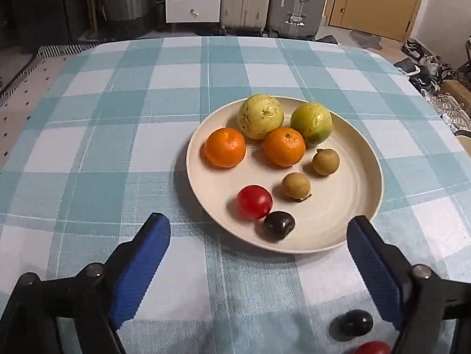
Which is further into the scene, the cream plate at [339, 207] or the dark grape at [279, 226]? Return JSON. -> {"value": "cream plate"}
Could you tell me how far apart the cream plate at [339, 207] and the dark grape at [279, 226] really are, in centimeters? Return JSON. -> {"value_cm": 7.6}
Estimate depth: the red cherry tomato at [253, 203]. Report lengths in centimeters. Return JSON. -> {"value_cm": 21.1}
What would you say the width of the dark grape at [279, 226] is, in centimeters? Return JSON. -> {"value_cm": 2.7}
